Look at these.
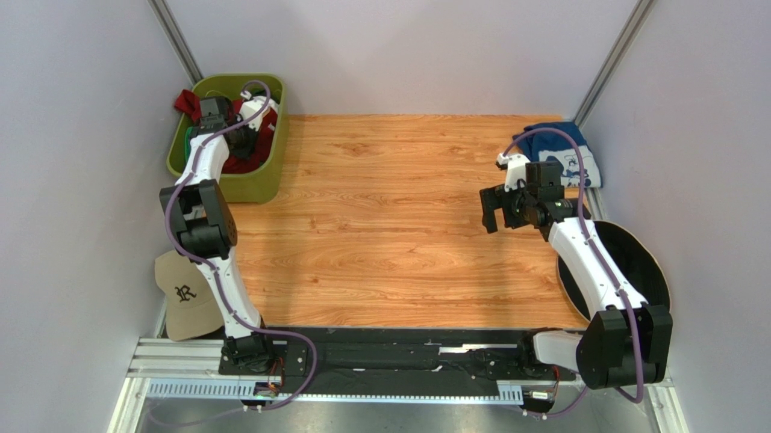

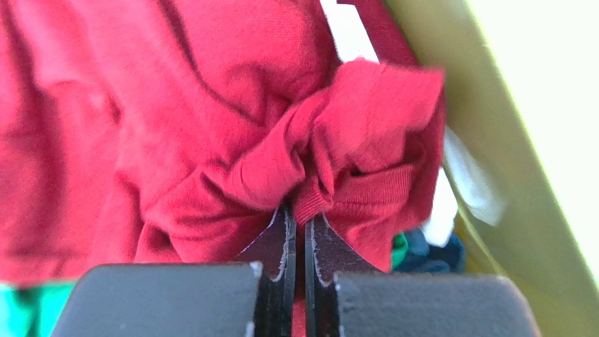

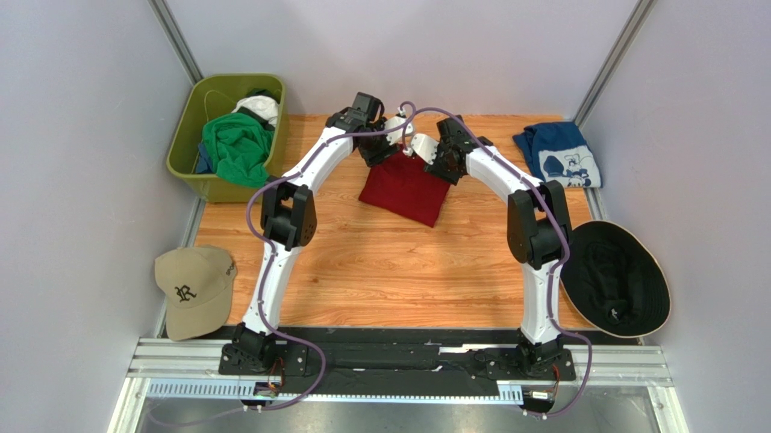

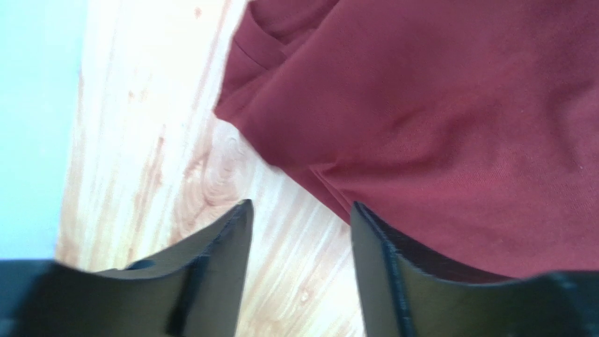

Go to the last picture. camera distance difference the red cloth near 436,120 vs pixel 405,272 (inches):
3.4
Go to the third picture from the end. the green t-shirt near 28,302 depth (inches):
5.5
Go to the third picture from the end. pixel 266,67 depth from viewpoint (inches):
4.6
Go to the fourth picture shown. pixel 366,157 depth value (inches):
6.9
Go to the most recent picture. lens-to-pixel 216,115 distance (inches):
8.9
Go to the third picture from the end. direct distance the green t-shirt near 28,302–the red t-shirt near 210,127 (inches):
4.8
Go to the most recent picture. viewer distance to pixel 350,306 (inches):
9.4
